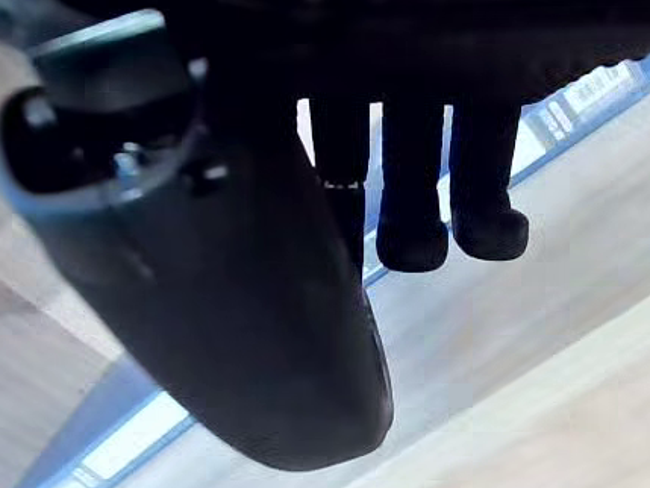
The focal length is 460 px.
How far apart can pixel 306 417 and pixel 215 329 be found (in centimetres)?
2.7

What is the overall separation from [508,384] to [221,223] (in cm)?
10.6

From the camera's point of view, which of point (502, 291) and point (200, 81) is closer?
point (200, 81)

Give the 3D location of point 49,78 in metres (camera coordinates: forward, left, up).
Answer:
(0.051, 0.029, 0.018)

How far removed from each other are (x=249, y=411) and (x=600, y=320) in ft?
0.30

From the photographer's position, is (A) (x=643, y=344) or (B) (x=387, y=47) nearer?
(B) (x=387, y=47)

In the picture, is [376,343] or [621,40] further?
[376,343]

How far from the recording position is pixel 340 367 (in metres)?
0.08

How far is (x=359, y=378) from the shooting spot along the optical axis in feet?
0.27

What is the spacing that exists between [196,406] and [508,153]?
0.09m

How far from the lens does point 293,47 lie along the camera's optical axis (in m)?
0.05

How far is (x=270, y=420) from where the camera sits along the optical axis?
0.08m

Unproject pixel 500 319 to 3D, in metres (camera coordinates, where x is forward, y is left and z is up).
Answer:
(0.151, -0.060, -0.026)

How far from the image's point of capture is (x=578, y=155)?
18.7 centimetres

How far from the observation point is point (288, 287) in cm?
6.3

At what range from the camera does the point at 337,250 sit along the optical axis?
0.223 feet

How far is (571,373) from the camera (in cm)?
11.7
